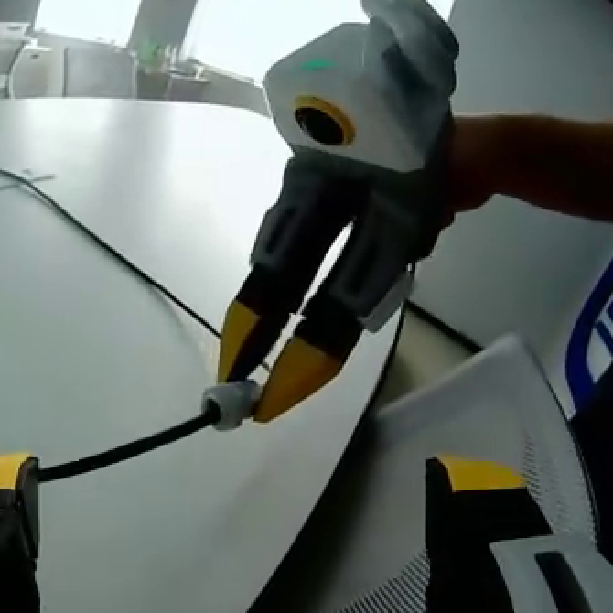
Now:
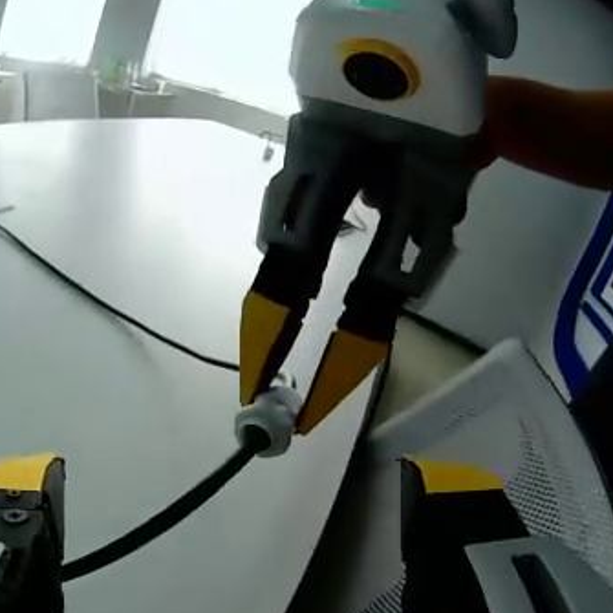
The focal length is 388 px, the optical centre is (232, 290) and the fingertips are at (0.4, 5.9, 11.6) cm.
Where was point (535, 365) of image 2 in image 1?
[535, 367]
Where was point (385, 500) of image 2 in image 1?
[386, 477]
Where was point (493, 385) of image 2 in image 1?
[491, 379]
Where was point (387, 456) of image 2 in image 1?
[389, 437]
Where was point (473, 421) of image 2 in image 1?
[468, 408]
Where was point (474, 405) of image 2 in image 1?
[471, 393]
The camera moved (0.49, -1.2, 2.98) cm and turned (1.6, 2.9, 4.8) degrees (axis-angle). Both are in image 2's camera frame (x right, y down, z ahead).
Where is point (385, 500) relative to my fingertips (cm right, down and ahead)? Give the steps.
In image 1: (386, 477)
Lens distortion: too large to triangulate
Estimated depth ≈ 27.4 cm
Right of the camera ≈ 12.8 cm
Down from the camera ≈ 17.6 cm
Offset = (right, down, depth) - fingertips = (12.8, 17.6, 27.4) - (0.4, 5.9, 11.6) = (12.4, 11.7, 15.8) cm
Would the fingertips close on that exact spot? no
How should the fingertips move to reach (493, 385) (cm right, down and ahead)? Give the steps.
In image 1: (491, 379)
Lens distortion: too large to triangulate
Estimated depth ≈ 25.9 cm
Right of the camera ≈ 21.3 cm
Down from the camera ≈ 7.7 cm
Offset = (right, down, depth) - fingertips = (21.3, 7.7, 25.9) - (0.4, 5.9, 11.6) = (20.9, 1.8, 14.3) cm
Would the fingertips close on that exact spot? no
